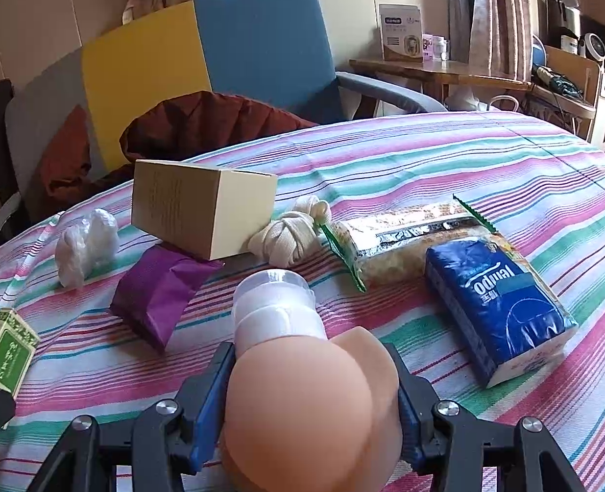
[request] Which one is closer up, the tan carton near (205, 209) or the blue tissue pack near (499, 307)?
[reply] blue tissue pack
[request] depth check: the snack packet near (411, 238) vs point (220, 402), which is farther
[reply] snack packet near (411, 238)
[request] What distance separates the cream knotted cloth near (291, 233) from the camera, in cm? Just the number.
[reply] 17.1
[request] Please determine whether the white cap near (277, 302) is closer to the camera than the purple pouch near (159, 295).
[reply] yes
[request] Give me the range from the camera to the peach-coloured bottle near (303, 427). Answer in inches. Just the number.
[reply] 2.9
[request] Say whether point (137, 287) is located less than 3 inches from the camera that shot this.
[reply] no
